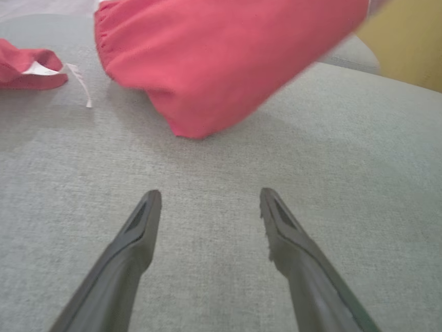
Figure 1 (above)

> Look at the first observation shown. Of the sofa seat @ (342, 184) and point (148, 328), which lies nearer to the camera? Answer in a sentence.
The nearer one is point (148, 328).
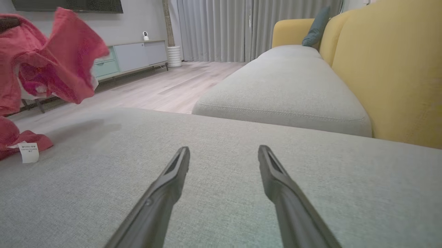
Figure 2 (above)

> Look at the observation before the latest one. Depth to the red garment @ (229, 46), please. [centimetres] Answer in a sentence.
It's 15.4 centimetres away.
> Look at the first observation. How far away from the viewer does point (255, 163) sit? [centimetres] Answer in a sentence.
It's 19.8 centimetres away.
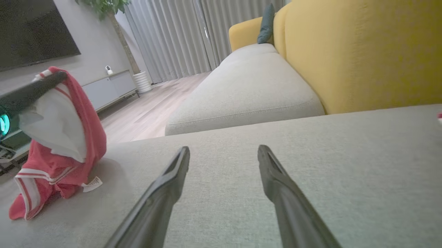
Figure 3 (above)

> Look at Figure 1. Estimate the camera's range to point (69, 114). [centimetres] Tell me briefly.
Maybe 19.3 centimetres.
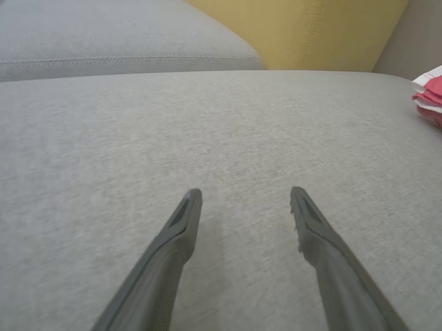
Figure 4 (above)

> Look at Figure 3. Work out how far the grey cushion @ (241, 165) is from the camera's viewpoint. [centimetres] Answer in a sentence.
It's 25.1 centimetres away.
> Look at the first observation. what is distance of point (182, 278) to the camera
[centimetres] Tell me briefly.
13.5 centimetres from the camera.
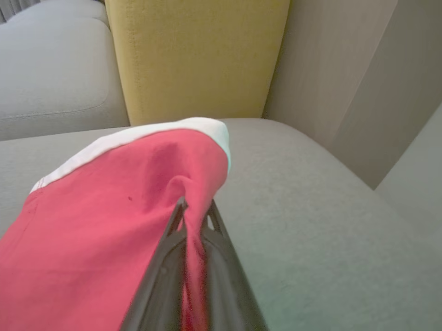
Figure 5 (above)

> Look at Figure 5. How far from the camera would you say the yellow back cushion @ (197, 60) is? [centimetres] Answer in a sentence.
It's 41.3 centimetres away.
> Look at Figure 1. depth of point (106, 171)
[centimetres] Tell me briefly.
Looks like 16.5 centimetres.
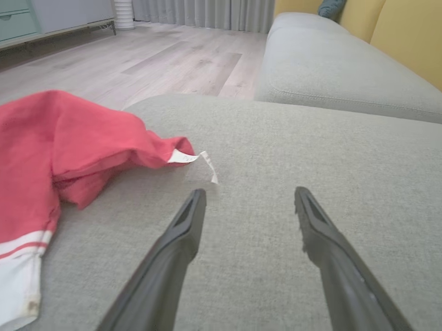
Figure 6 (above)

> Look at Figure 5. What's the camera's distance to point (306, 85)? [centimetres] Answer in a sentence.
Point (306, 85) sits about 45.0 centimetres away.
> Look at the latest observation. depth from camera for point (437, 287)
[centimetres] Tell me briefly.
Around 13.9 centimetres.
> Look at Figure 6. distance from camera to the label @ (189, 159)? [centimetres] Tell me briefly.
21.6 centimetres, roughly.
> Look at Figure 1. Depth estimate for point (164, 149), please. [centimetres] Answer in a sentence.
I'd say 18.7 centimetres.
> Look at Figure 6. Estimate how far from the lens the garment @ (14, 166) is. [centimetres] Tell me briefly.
19.6 centimetres.
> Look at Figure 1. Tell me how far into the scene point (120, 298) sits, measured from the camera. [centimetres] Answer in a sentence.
That's 6.4 centimetres.
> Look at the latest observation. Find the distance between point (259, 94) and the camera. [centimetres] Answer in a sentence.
That's 63.8 centimetres.
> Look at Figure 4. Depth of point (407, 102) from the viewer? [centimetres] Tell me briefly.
Close to 29.8 centimetres.
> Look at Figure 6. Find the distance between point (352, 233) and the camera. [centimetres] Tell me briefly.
Somewhere near 17.5 centimetres.
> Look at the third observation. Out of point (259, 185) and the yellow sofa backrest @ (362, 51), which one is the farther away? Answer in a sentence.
The more distant is the yellow sofa backrest @ (362, 51).
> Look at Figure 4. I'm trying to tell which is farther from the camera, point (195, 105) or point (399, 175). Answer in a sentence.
Point (195, 105), it's more distant.
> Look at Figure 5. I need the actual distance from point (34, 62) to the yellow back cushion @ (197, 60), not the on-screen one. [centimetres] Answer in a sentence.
It comes to 45.9 centimetres.
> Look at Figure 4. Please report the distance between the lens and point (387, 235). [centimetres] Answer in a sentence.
Its depth is about 11.8 centimetres.
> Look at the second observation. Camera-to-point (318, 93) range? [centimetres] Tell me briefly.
Roughly 53.8 centimetres from the viewpoint.
